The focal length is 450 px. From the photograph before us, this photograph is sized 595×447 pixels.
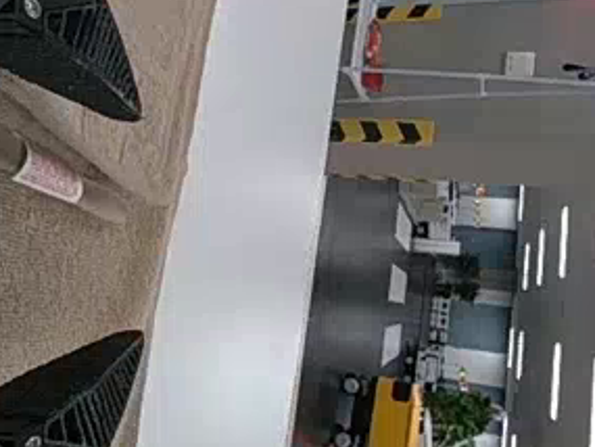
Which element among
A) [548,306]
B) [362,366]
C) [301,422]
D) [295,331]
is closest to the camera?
[295,331]

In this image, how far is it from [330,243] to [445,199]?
5404mm

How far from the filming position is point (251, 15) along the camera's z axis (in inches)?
15.22

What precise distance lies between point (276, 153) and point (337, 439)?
160.44 inches

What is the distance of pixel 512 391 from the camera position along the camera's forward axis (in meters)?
11.93

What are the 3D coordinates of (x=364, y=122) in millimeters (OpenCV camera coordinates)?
(333, -504, 2242)

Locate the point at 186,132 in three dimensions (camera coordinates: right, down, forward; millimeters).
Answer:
(-67, -55, 279)

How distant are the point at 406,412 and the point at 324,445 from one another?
81.6 cm

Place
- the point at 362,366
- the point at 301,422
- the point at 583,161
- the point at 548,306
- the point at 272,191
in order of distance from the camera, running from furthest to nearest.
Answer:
the point at 548,306 → the point at 362,366 → the point at 301,422 → the point at 583,161 → the point at 272,191

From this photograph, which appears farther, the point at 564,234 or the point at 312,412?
the point at 564,234

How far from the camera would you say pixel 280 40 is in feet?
1.46

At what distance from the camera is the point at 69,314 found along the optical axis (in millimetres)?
226

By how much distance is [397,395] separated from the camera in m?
3.95

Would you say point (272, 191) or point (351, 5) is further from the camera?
point (351, 5)

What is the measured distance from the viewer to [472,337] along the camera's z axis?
45.121 ft

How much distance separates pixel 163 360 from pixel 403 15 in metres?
2.36

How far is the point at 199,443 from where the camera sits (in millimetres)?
364

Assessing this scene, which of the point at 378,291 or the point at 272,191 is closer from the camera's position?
the point at 272,191

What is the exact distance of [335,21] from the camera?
59.0 centimetres

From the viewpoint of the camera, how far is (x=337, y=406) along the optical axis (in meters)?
4.35

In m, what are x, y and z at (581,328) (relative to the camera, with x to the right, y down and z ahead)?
(4.117, 1.530, 6.346)

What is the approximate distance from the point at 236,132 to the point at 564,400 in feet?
27.20

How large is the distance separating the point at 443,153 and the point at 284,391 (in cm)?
202.3
